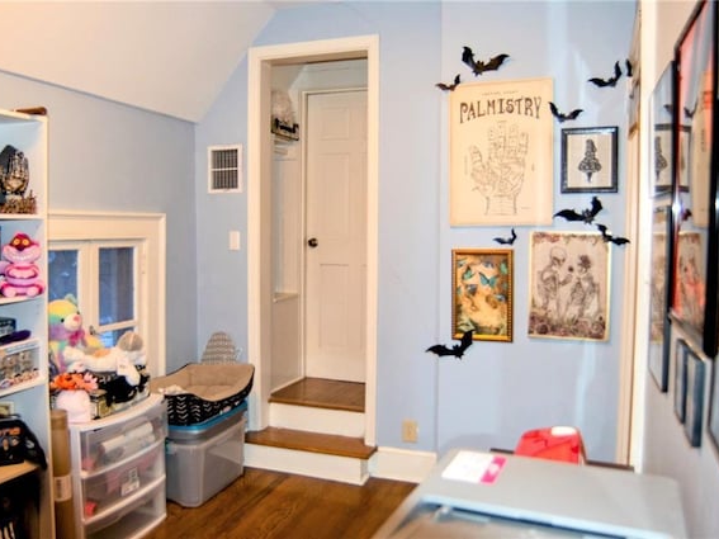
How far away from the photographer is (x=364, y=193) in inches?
171

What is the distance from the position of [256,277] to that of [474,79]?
5.13 feet

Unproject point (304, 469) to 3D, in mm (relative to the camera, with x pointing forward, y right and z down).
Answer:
(3492, -288, 1057)

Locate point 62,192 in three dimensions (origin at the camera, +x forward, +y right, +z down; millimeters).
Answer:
(2852, -1287, -336)

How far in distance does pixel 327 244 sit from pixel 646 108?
270 centimetres

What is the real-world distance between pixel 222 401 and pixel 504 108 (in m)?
1.92

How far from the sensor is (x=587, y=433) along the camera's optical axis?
2952mm

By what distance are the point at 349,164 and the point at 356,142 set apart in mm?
148

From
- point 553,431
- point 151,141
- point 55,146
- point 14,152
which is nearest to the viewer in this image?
point 553,431

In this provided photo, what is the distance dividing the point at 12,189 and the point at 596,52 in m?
2.40

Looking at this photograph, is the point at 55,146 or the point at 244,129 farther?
the point at 244,129

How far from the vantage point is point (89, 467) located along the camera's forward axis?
2.52 m

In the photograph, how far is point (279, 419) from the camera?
12.5ft

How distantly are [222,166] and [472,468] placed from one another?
9.74 feet

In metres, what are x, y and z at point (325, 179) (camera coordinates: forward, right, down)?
(4.40, -0.23, -0.60)

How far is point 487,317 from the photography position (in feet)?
10.1

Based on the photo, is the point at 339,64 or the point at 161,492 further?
the point at 339,64

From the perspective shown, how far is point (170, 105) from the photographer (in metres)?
3.45

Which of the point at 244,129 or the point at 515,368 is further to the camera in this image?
the point at 244,129

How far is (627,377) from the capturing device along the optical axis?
9.02 ft

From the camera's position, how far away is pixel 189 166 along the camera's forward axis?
3717 millimetres

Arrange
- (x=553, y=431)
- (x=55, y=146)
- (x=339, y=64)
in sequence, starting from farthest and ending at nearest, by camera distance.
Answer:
(x=339, y=64)
(x=55, y=146)
(x=553, y=431)

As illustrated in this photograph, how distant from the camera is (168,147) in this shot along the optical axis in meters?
3.53
